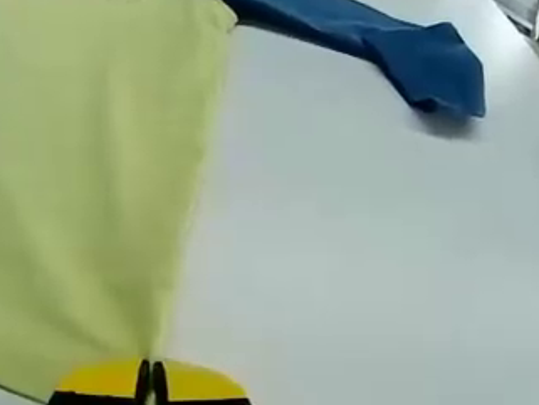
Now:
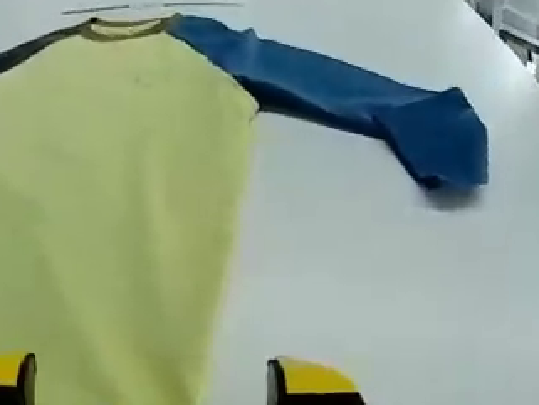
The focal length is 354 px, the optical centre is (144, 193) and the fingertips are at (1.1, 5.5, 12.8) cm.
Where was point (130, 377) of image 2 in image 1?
[88, 305]
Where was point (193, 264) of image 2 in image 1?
[160, 174]
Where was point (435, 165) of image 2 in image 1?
[430, 89]
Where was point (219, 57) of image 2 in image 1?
out of view
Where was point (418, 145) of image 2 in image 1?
[412, 69]
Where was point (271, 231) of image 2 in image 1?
[249, 140]
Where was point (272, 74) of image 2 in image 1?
out of view
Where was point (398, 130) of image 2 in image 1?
[390, 53]
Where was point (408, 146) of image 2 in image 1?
[400, 69]
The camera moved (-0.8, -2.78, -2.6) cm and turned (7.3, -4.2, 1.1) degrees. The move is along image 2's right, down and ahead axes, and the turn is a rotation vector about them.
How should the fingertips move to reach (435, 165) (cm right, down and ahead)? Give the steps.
In image 1: (430, 89)
Lens distortion: too large to triangulate
Estimated depth ≈ 18.3 cm
Right of the camera ≈ 20.1 cm
Down from the camera ≈ -2.0 cm
Offset = (right, down, depth) − fingertips = (20.1, -2.0, 18.3) − (1.1, 5.5, 12.8) = (19.0, -7.5, 5.5) cm
Is that point where the fingertips would close? no
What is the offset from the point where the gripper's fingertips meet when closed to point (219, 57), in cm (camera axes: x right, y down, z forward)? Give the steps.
In image 1: out of view, so can't triangulate
Estimated depth ≈ 30.6 cm
Right of the camera ≈ 6.9 cm
Down from the camera ≈ -12.6 cm
Offset = (right, down, depth) − fingertips = (6.9, -12.6, 30.6) − (1.1, 5.5, 12.8) = (5.8, -18.1, 17.8) cm
Is that point where the fingertips would close? no
